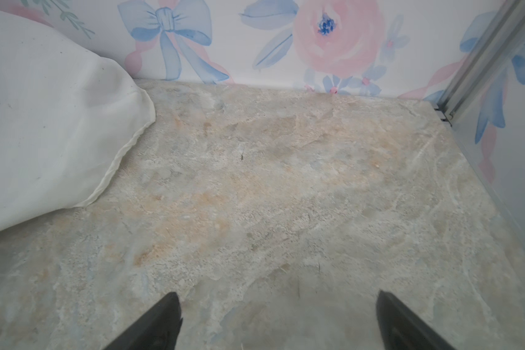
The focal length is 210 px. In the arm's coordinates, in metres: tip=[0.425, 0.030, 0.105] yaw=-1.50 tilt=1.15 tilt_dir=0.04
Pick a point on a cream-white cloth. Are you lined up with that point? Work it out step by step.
Cream-white cloth: at (62, 128)
Spot straight below the gripper: (272, 329)
Gap right in the picture ≈ -0.226 m
Gap up in the picture ≈ 0.164 m
Picture right, in the arm's axes = (cos(yaw), sin(yaw)) = (cos(-1.50), sin(-1.50)) = (0.071, -0.997)
Picture up, in the arm's axes = (-sin(yaw), cos(yaw)) = (0.997, 0.071)
Move = gap right × picture right + gap up × picture up = -0.226 × (0.071, -0.997) + 0.164 × (0.997, 0.071) = (0.147, 0.237) m
Target = tip + move = (0.425, 0.030) + (0.147, 0.237) = (0.572, 0.267) m
Distance to move = √(0.147² + 0.237²) = 0.279 m
Lined up (within 0.02 m)? 0.279 ≥ 0.02, so no
